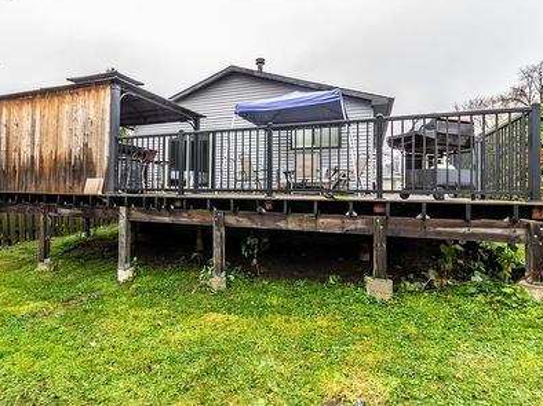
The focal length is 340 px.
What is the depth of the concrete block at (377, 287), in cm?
396.7
